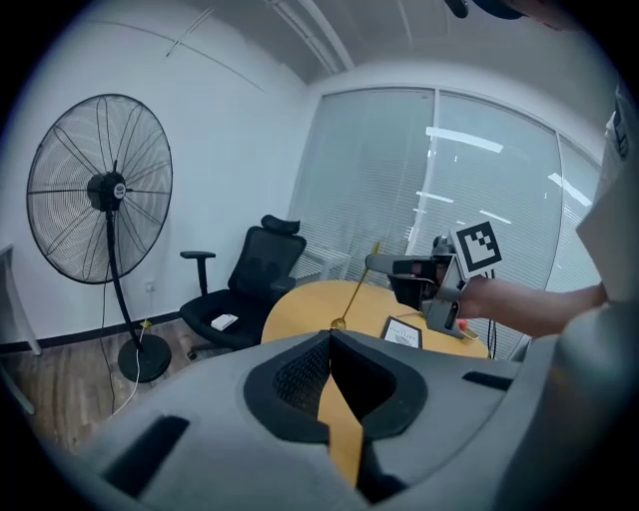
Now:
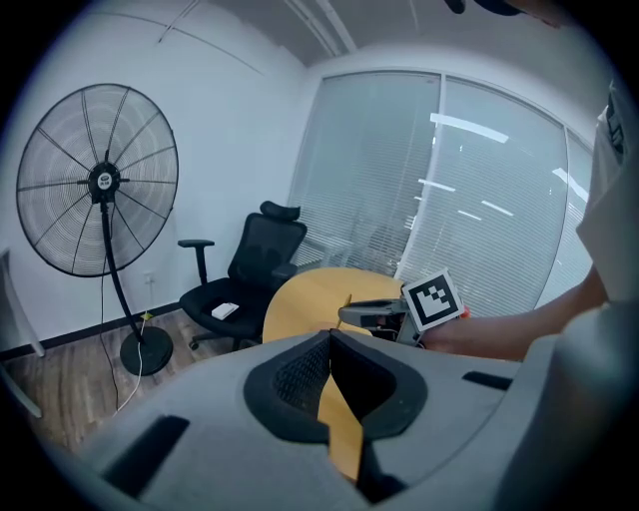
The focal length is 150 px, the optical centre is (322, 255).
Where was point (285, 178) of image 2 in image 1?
[285, 192]
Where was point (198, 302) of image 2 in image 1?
[197, 313]
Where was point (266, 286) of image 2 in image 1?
[265, 299]
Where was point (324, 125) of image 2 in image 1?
[324, 141]
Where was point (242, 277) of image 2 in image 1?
[241, 290]
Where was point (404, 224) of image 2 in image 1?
[403, 234]
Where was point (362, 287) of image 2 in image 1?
[360, 300]
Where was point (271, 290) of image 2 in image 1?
[269, 303]
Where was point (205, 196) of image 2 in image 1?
[207, 208]
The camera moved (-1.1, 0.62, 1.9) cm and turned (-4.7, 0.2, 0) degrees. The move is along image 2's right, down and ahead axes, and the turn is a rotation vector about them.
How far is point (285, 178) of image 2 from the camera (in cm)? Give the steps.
In image 1: (285, 192)
Lens distortion: too large to triangulate
Depth: about 128.2 cm
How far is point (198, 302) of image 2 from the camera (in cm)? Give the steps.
In image 1: (197, 313)
Lens distortion: too large to triangulate
Depth: about 61.7 cm
